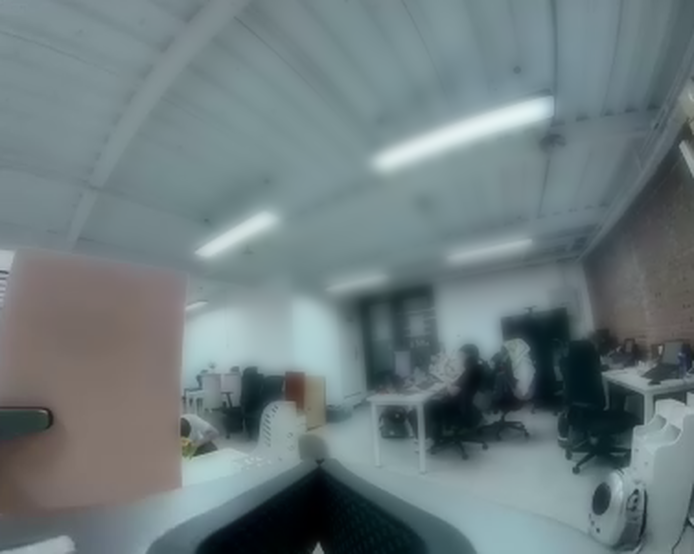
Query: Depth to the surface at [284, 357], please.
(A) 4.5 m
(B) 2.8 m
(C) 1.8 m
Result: A
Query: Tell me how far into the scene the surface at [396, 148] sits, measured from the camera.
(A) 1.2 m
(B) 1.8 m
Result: B
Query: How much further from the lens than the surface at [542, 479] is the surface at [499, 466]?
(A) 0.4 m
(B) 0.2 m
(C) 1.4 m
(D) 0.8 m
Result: A
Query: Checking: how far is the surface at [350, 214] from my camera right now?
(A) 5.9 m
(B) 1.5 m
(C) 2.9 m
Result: C
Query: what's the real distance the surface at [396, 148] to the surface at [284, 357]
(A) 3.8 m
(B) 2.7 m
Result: A
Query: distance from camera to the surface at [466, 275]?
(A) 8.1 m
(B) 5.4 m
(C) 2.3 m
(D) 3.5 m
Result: B
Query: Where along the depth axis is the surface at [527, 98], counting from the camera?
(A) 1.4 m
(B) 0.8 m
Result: A
